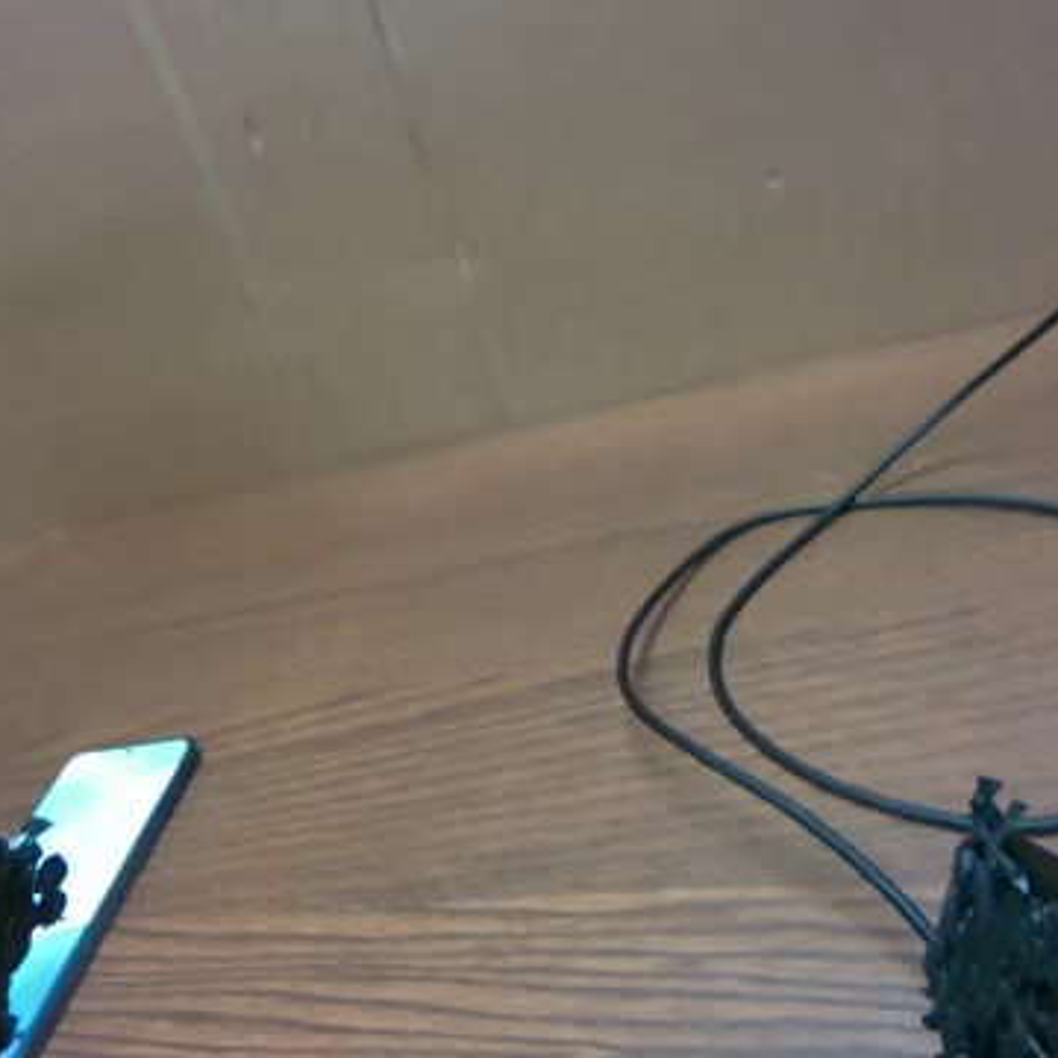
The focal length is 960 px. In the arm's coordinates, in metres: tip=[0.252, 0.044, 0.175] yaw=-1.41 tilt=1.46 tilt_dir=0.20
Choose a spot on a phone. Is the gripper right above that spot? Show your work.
Phone: at (113, 794)
Spot straight below the gripper: below the image
Offset right in the image ≈ -0.248 m
Offset up in the image ≈ 0.246 m
Image right, in the arm's axes = (cos(yaw), sin(yaw)) = (cos(-1.41), sin(-1.41)) = (0.160, -0.987)
Image up, in the arm's axes = (-sin(yaw), cos(yaw)) = (0.987, 0.160)
Move = offset right * image right + offset up * image up = -0.248 * (0.160, -0.987) + 0.246 * (0.987, 0.160) = (0.203, 0.284) m
New position = tip + move = (0.252, 0.044) + (0.203, 0.284) = (0.455, 0.328) m
Length of the move = sqrt(0.203^2 + 0.284^2) = 0.349 m
Lined up (within 0.02 m)? 0.349 >= 0.02, so no
